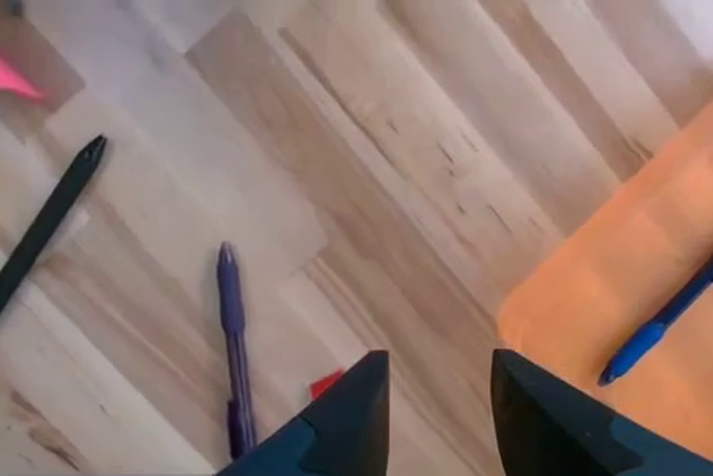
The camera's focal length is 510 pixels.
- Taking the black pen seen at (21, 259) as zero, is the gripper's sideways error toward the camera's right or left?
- right
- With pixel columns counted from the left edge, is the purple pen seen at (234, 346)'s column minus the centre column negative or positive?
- negative
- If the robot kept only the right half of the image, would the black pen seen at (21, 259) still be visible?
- no
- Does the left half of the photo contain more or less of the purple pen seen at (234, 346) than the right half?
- more
